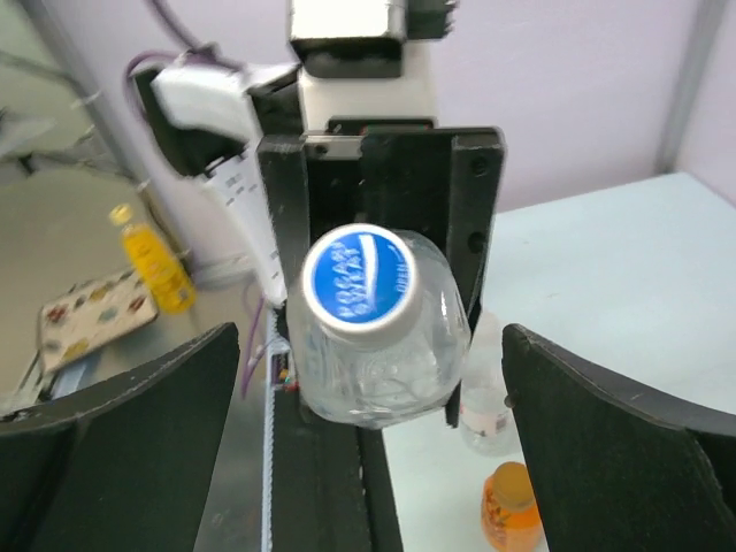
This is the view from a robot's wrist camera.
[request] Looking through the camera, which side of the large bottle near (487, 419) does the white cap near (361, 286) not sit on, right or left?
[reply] Right
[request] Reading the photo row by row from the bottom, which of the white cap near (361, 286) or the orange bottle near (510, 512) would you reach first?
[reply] The orange bottle
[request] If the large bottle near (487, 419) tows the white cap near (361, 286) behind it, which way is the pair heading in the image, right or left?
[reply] Right
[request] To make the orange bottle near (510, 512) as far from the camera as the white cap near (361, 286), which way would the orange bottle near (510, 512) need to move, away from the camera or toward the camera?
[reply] Toward the camera
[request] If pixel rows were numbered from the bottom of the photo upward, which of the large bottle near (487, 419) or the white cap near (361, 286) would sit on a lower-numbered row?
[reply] The large bottle
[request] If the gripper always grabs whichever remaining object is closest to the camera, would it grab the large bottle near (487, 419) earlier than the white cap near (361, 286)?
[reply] No
